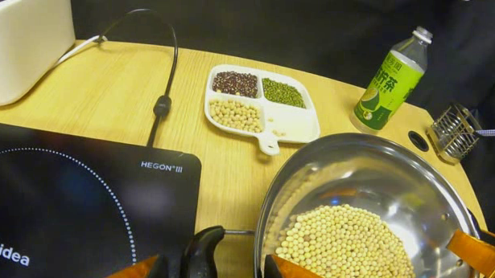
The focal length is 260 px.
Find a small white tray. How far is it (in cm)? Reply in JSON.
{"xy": [290, 120], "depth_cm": 31.4}
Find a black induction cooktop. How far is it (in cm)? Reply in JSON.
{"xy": [51, 206], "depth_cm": 14.8}
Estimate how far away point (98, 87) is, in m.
0.309
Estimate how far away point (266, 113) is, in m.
0.310
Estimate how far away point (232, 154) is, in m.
0.271
